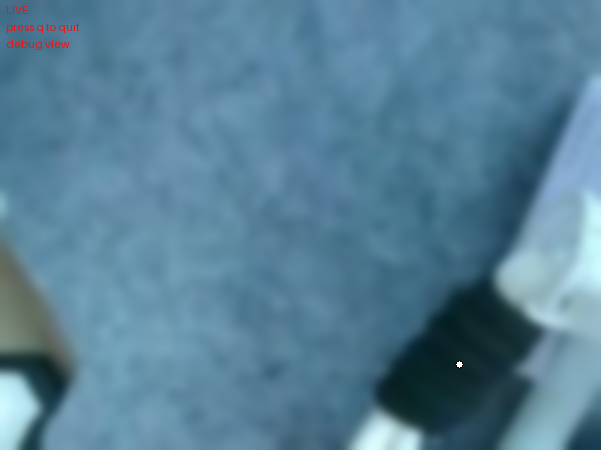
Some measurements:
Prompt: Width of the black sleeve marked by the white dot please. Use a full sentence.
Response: Edge to edge, the black sleeve marked by the white dot spans 1.7 centimeters.

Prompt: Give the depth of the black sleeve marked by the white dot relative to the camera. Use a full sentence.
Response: The z-distance from the camera to the black sleeve marked by the white dot is 17.6 centimeters.

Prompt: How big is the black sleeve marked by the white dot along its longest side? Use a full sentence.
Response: At its longest, the black sleeve marked by the white dot measures roughly 3.0 centimeters.

